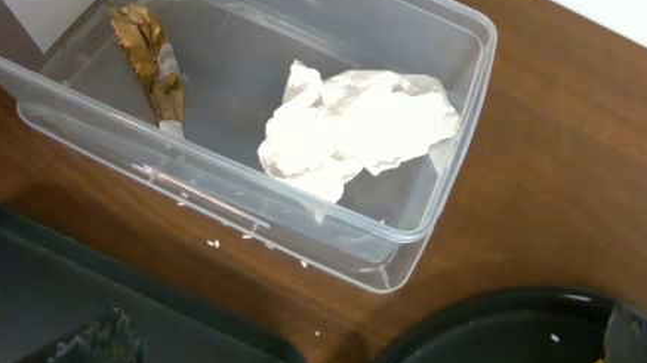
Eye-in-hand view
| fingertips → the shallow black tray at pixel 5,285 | 0.32 meters |
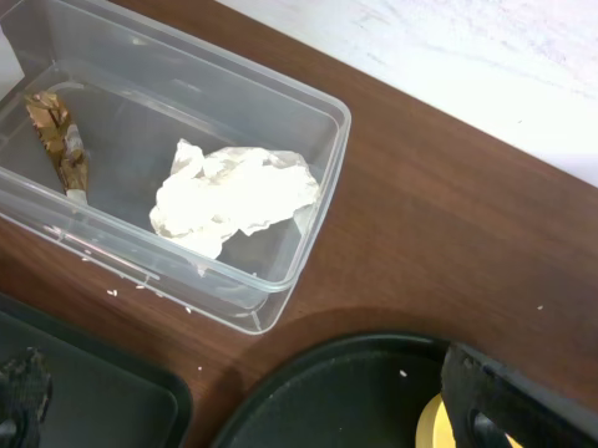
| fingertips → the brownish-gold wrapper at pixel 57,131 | 0.36 meters |
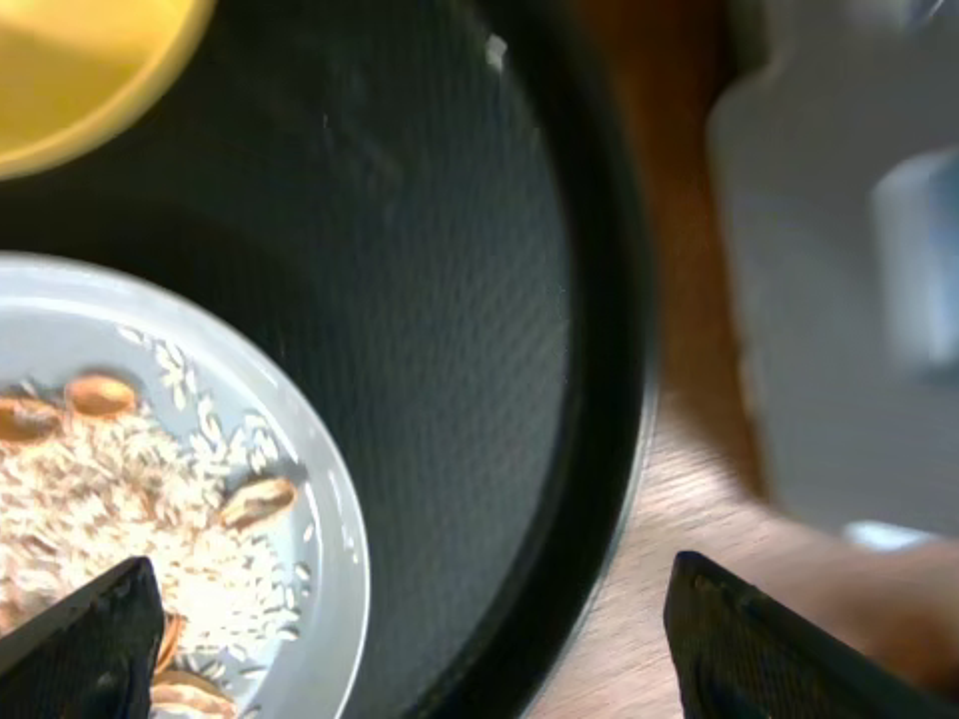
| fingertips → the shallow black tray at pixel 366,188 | 0.14 meters |
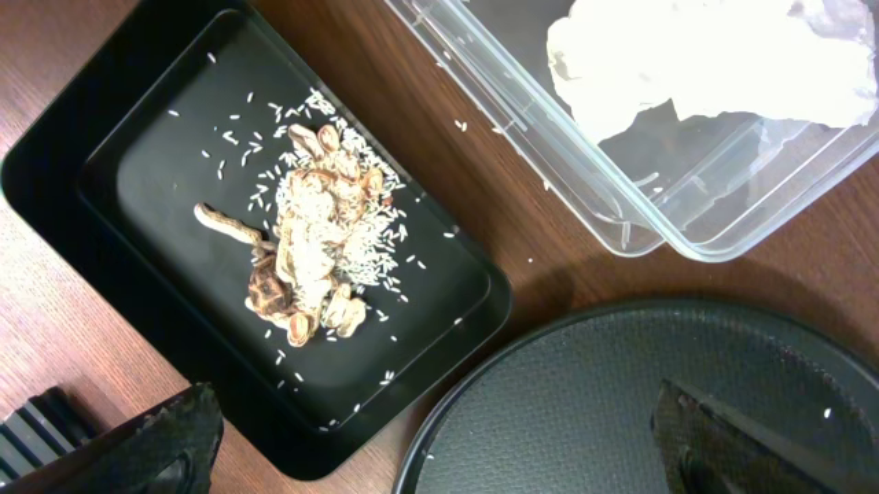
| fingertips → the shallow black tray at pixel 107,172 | 0.31 meters |
